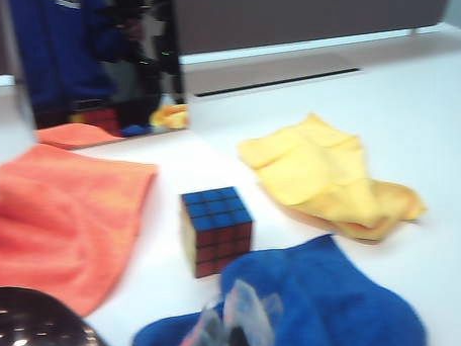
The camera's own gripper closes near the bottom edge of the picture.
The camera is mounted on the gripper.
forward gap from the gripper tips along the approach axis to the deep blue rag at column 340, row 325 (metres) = 0.207
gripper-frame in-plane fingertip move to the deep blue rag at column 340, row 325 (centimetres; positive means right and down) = [+6.9, +23.6]
